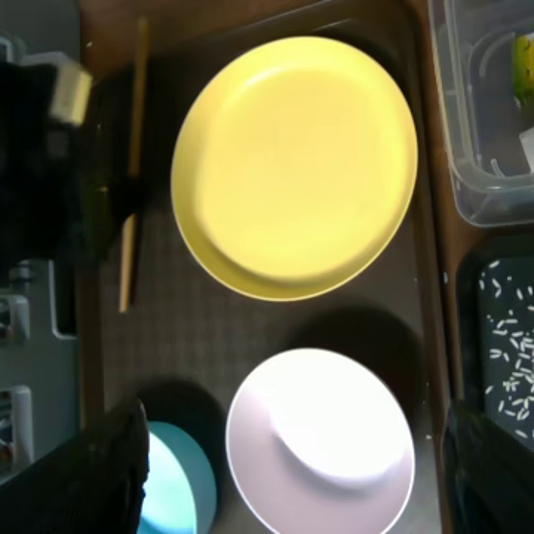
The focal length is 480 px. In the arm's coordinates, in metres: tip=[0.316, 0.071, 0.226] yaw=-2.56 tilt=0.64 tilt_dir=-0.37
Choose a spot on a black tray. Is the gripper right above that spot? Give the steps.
Black tray: at (196, 334)
Going straight down, the gripper lands at: (434, 346)
Error right in the picture ≈ -0.181 m
Error up in the picture ≈ 0.002 m
Picture right, in the arm's axes = (cos(yaw), sin(yaw)) = (cos(-2.56), sin(-2.56)) = (-0.836, -0.549)
Picture up, in the arm's axes = (-sin(yaw), cos(yaw)) = (0.549, -0.836)
Move = error right × picture right + error up × picture up = -0.181 × (-0.836, -0.549) + 0.002 × (0.549, -0.836) = (0.152, 0.098) m
Goal = tip + move = (0.316, 0.071) + (0.152, 0.098) = (0.468, 0.169) m
Distance to move = √(0.152² + 0.098²) = 0.181 m
Lined up (within 0.02 m)? 0.181 ≥ 0.02, so no
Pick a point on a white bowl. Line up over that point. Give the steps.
White bowl: at (321, 457)
Going straight down, the gripper lands at: (434, 346)
Error right in the picture ≈ -0.076 m
Error up in the picture ≈ -0.078 m
Picture right, in the arm's axes = (cos(yaw), sin(yaw)) = (cos(-2.56), sin(-2.56)) = (-0.836, -0.549)
Picture up, in the arm's axes = (-sin(yaw), cos(yaw)) = (0.549, -0.836)
Move = error right × picture right + error up × picture up = -0.076 × (-0.836, -0.549) + (-0.078) × (0.549, -0.836) = (0.021, 0.107) m
Goal = tip + move = (0.316, 0.071) + (0.021, 0.107) = (0.337, 0.178) m
Distance to move = √(0.021² + 0.107²) = 0.109 m
Already lined up (within 0.02 m)? 0.109 ≥ 0.02, so no
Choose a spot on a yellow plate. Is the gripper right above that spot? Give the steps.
Yellow plate: at (295, 163)
Going straight down, the gripper lands at: (434, 346)
Error right in the picture ≈ -0.095 m
Error up in the picture ≈ 0.128 m
Picture right, in the arm's axes = (cos(yaw), sin(yaw)) = (cos(-2.56), sin(-2.56)) = (-0.836, -0.549)
Picture up, in the arm's axes = (-sin(yaw), cos(yaw)) = (0.549, -0.836)
Move = error right × picture right + error up × picture up = -0.095 × (-0.836, -0.549) + 0.128 × (0.549, -0.836) = (0.150, -0.055) m
Goal = tip + move = (0.316, 0.071) + (0.150, -0.055) = (0.466, 0.016) m
Distance to move = √(0.150² + (-0.055)²) = 0.160 m
Lined up (within 0.02 m)? 0.160 ≥ 0.02, so no
